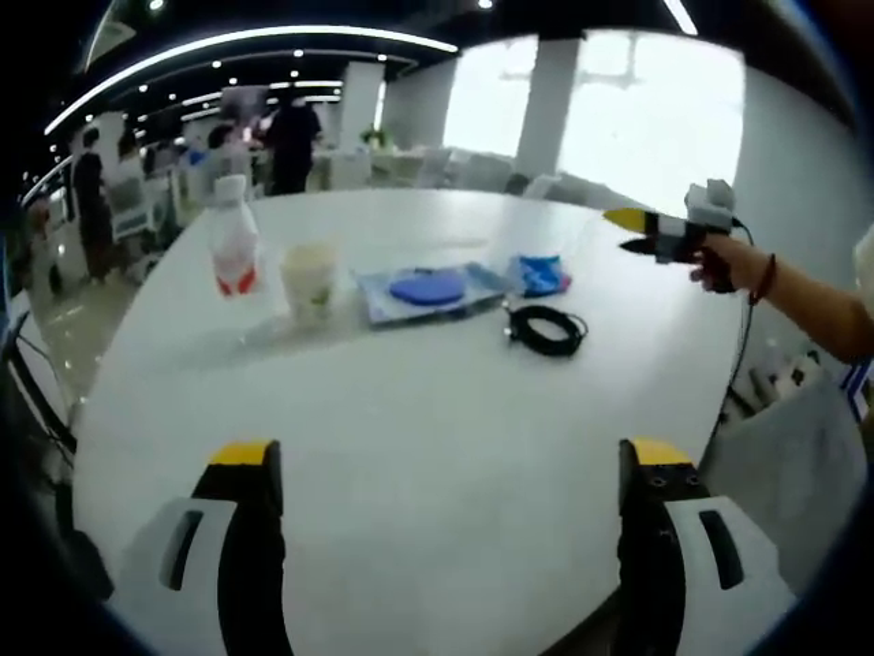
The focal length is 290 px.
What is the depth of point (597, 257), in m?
0.722
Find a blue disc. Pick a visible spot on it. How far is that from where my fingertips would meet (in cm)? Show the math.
Where the fingertips would meet: pixel (442, 432), depth ≈ 12.4 cm
Blue disc: pixel (441, 287), depth ≈ 40.6 cm
Ahead = object depth - fingertip depth = 40.6 - 12.4 = 28.2 cm
Right of the fingertips ≈ -0.7 cm
Down from the fingertips ≈ -9.6 cm
Distance = sqrt(ahead^2 + right^2 + down^2) = sqrt(28.2^2 + (-0.7)^2 + (-9.6)^2) = 29.8 cm
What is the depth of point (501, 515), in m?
0.170
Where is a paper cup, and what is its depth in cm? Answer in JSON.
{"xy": [307, 269], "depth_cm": 25.9}
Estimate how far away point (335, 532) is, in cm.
14.2
